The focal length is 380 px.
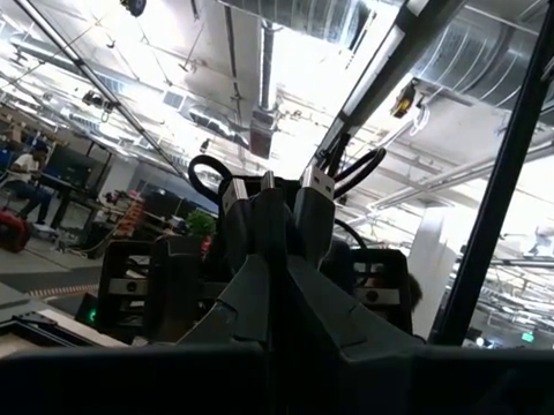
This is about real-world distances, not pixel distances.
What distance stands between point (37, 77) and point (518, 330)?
24.430 feet

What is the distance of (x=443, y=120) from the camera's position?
11.473 feet

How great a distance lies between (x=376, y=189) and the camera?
204.04 inches

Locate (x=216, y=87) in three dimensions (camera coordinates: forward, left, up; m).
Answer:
(4.702, 0.773, 1.528)

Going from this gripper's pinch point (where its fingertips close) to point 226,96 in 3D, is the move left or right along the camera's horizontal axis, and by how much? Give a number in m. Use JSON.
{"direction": "left", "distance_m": 0.660}

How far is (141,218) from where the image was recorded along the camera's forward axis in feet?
17.16

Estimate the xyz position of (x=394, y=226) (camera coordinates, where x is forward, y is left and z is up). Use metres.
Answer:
(5.372, -1.635, -0.269)

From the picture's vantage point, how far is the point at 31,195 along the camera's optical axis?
503.9 cm

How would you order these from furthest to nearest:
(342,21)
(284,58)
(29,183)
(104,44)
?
(29,183)
(104,44)
(284,58)
(342,21)

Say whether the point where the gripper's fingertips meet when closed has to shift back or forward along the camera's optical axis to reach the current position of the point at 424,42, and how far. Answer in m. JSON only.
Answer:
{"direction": "forward", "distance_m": 1.889}

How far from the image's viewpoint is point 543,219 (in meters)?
4.17

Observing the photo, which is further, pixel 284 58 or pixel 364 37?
pixel 284 58

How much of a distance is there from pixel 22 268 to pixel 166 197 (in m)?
2.10

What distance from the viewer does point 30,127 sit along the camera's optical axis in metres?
5.12

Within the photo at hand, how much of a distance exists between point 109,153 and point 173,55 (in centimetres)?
199.3

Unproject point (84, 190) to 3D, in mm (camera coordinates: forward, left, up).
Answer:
(5266, 2813, 245)

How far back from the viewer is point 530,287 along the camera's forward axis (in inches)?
193.43

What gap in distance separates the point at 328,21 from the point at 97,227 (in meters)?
4.37

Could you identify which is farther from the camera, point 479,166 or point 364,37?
point 479,166

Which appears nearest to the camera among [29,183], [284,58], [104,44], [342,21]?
[342,21]

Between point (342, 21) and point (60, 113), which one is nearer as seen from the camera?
point (342, 21)

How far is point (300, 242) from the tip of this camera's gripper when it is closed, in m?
0.01

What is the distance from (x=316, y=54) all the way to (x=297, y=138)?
167.8 centimetres

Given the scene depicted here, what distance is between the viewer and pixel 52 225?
5110 mm

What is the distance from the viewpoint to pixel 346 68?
3.09 m

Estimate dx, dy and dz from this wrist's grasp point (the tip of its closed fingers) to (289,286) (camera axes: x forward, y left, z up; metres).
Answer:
(-0.021, -0.001, 0.001)

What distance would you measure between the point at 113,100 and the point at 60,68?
844 mm
